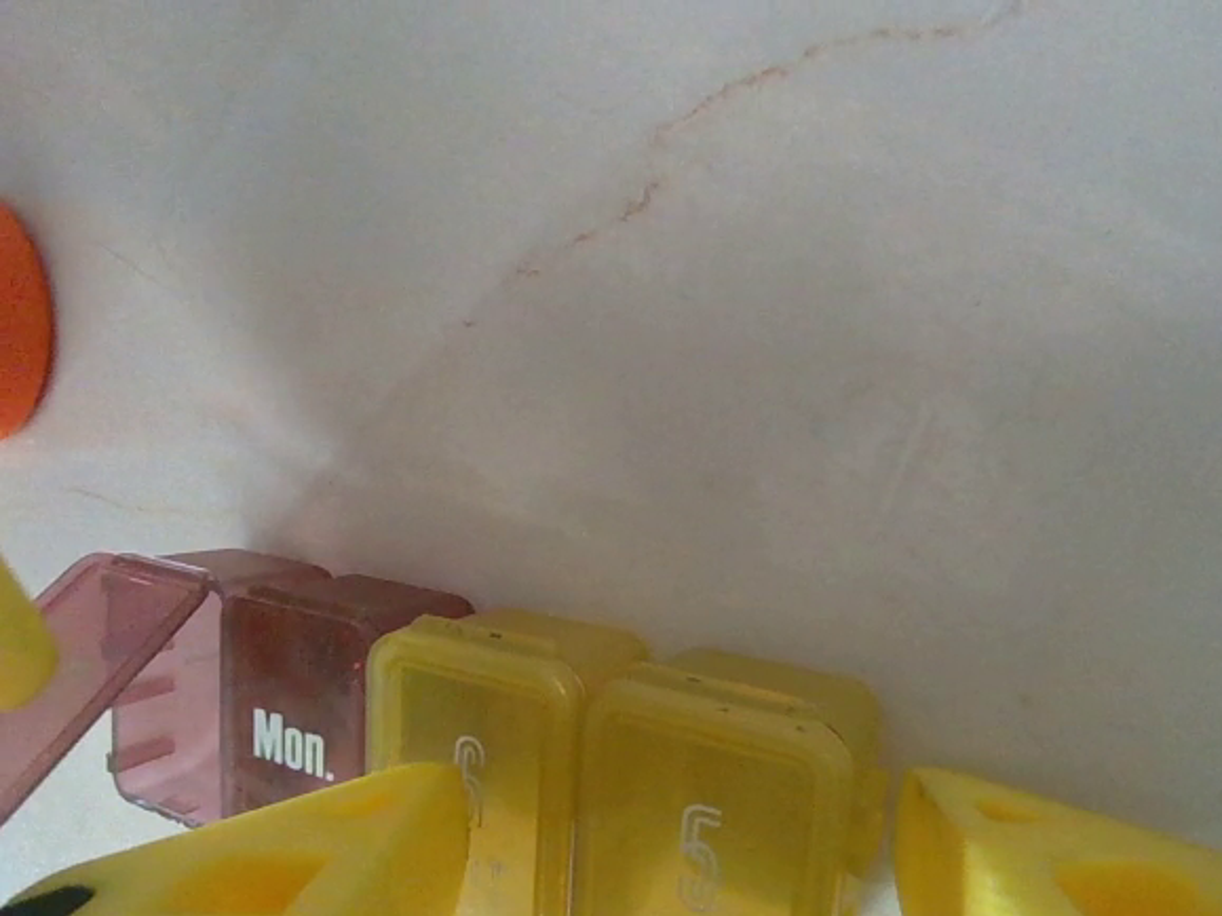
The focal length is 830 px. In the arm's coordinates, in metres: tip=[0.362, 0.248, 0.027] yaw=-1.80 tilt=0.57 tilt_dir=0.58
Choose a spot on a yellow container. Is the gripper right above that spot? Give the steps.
Yellow container: pixel (733, 786)
Where the gripper would land: (683, 803)
Offset right in the image ≈ 0.010 m
Offset up in the image ≈ 0.009 m
Image right, in the arm's axes = (cos(yaw), sin(yaw)) = (cos(-1.80), sin(-1.80)) = (-0.227, -0.974)
Image up, in the arm's axes = (-sin(yaw), cos(yaw)) = (0.974, -0.227)
Move = offset right × image right + offset up × image up = 0.010 × (-0.227, -0.974) + 0.009 × (0.974, -0.227) = (0.006, -0.012) m
New position = tip + move = (0.362, 0.248) + (0.006, -0.012) = (0.368, 0.236) m
Length of the move = √(0.006² + (-0.012)²) = 0.013 m
Lined up (within 0.02 m)? 0.013 < 0.02, so yes
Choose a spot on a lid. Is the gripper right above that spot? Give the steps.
Lid: pixel (115, 611)
Where the gripper would land: (683, 803)
Offset right in the image ≈ -0.078 m
Offset up in the image ≈ 0.017 m
Image right, in the arm's axes = (cos(yaw), sin(yaw)) = (cos(-1.80), sin(-1.80)) = (-0.227, -0.974)
Image up, in the arm's axes = (-sin(yaw), cos(yaw)) = (0.974, -0.227)
Move = offset right × image right + offset up × image up = -0.078 × (-0.227, -0.974) + 0.017 × (0.974, -0.227) = (0.034, 0.072) m
New position = tip + move = (0.362, 0.248) + (0.034, 0.072) = (0.396, 0.320) m
Length of the move = √(0.034² + 0.072²) = 0.080 m
Lined up (within 0.02 m)? 0.080 ≥ 0.02, so no
